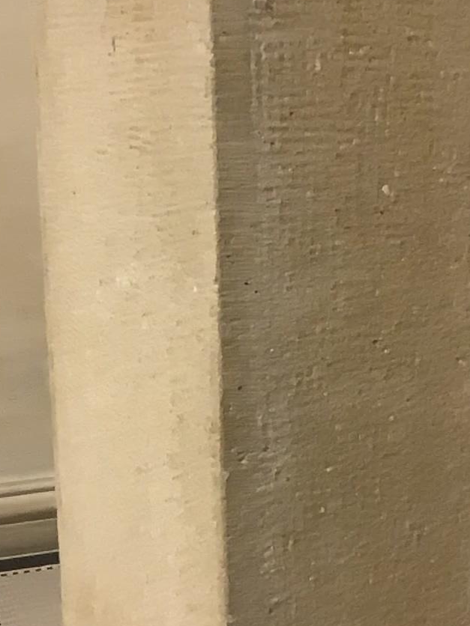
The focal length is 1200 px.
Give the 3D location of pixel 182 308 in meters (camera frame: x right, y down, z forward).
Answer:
(-0.03, 0.00, 0.72)

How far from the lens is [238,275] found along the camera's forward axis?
2.21 feet

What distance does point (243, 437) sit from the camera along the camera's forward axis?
688 mm

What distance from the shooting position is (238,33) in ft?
2.13

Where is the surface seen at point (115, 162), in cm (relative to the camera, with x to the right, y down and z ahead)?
(-9, -11, 85)

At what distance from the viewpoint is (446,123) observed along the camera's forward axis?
702mm

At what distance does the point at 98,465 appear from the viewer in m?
1.01

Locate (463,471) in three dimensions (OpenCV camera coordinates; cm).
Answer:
(14, 10, 75)

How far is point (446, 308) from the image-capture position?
722mm

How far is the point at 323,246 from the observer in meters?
0.69

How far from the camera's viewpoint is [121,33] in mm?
799

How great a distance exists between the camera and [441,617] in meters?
0.76
